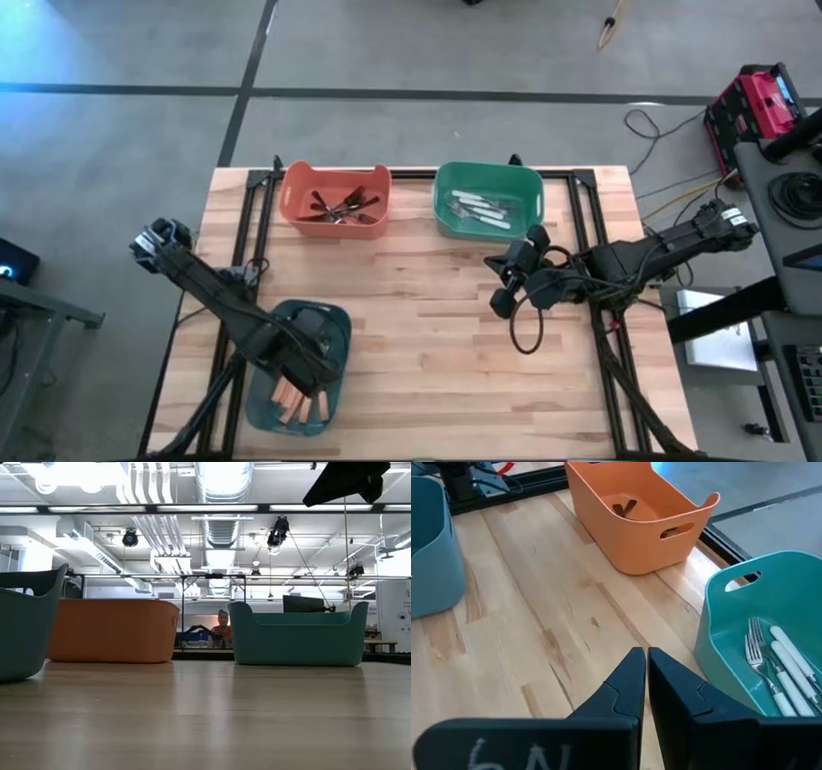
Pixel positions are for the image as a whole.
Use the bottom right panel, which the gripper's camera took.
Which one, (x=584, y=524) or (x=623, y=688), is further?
(x=584, y=524)

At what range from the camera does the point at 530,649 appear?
0.38 metres

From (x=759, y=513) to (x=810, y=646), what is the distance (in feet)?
7.24

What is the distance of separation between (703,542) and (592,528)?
21.8cm

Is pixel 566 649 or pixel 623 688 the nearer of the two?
pixel 623 688

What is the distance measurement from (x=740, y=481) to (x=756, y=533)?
819 millimetres

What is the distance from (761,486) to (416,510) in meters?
2.82

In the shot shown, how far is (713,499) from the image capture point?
0.43 metres

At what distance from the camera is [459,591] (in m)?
0.42

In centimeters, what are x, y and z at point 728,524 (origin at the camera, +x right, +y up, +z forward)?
(85.8, 70.3, 209.5)

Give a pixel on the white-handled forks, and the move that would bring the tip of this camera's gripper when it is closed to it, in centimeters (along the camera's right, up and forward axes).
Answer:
(784,671), offset (20.9, -5.7, 25.4)

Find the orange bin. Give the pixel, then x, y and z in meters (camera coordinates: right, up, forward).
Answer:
(634, 513), at (0.039, 0.217, 0.591)

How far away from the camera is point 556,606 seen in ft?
1.40

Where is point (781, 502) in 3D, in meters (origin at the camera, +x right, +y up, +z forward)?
(1.423, 0.987, 2.345)

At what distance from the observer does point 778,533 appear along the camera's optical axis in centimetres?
205.6

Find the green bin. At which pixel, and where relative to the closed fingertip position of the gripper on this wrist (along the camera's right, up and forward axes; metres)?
(797, 607), offset (0.241, 0.029, 0.274)

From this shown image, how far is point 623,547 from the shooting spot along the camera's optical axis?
419 mm

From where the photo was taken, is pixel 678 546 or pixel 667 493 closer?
pixel 678 546

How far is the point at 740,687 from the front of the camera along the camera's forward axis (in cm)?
28.5

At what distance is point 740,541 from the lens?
77.53 inches
